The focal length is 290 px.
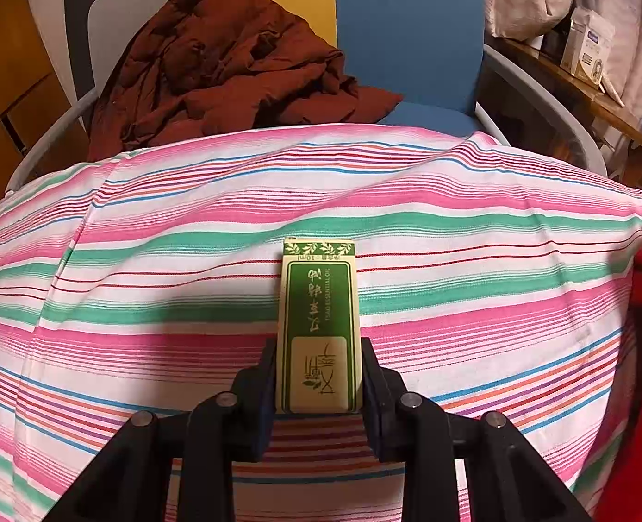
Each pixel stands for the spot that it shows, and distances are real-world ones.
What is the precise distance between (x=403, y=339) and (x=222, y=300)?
90 mm

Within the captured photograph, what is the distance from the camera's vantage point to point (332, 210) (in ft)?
0.532

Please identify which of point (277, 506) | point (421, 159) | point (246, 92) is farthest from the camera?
point (246, 92)

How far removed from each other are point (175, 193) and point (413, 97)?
63.3cm

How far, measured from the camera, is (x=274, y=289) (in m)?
0.139

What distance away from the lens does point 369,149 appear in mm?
194

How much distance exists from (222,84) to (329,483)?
23.33 inches

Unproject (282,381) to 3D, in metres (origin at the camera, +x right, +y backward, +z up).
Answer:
(-0.013, -0.092, -0.042)

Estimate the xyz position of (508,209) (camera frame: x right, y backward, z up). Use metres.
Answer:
(0.130, -0.165, 0.037)

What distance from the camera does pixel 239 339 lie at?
0.126 meters

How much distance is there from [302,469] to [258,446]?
0.052 m

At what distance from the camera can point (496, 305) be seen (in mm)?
130

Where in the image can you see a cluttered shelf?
[571,83]

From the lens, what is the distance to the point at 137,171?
0.201 metres

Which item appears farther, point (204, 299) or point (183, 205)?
point (183, 205)

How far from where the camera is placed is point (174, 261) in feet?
0.488

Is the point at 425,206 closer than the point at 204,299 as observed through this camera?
No

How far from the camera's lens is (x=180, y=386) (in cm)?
11.4
